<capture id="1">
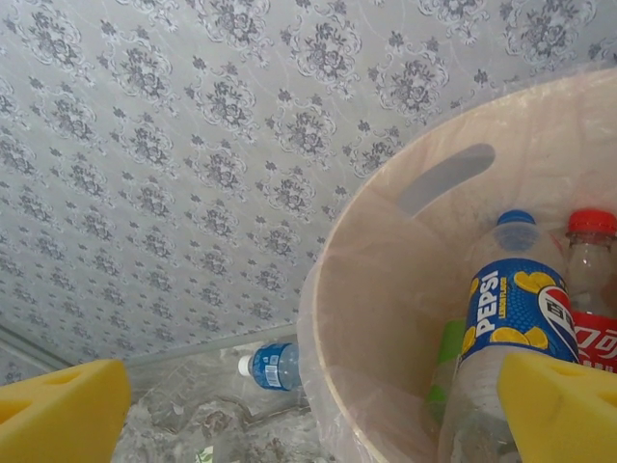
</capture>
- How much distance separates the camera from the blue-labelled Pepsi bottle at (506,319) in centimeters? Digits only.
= 19.7
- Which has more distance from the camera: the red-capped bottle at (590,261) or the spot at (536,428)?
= red-capped bottle at (590,261)
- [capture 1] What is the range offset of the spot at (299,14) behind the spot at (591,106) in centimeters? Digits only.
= 8.4
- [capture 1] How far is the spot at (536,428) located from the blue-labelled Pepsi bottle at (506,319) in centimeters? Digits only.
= 13.0
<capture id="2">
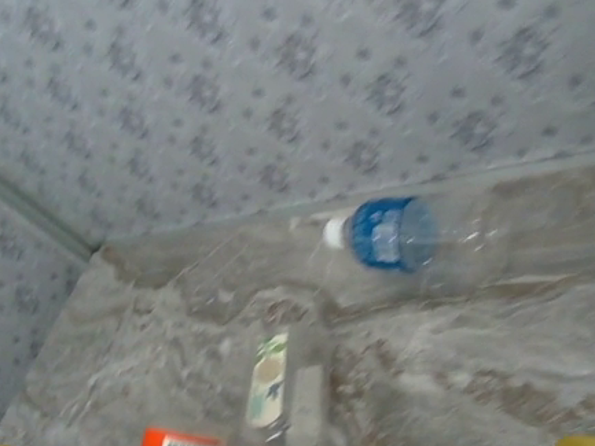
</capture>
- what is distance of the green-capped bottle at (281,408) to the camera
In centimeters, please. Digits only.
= 38.4
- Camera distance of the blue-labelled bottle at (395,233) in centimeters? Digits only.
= 43.6
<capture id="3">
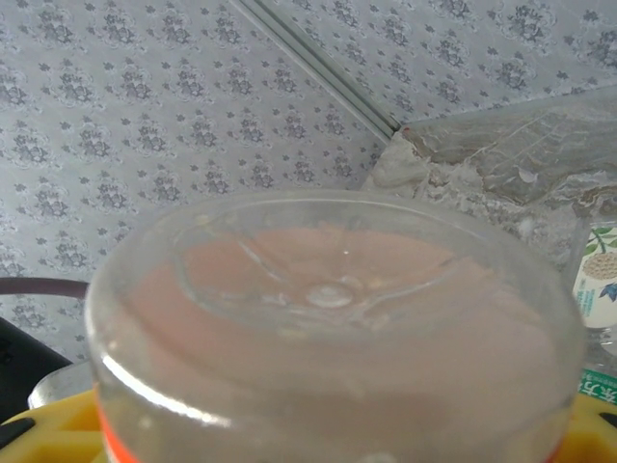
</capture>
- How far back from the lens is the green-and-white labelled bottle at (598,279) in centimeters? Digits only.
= 25.5
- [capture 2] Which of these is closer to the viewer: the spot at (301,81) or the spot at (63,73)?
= spot at (301,81)
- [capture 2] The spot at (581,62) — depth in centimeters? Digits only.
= 41.9
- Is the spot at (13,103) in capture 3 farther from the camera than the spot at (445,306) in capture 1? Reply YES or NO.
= YES.
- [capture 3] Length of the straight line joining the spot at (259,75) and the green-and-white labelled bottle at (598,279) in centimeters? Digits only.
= 61.0
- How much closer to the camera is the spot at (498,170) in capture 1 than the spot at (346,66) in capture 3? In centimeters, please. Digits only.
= 40.1
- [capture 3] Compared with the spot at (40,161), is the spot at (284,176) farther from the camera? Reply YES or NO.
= YES.
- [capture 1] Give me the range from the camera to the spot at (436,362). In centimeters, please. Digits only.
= 30.3
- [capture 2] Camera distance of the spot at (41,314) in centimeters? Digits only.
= 82.6
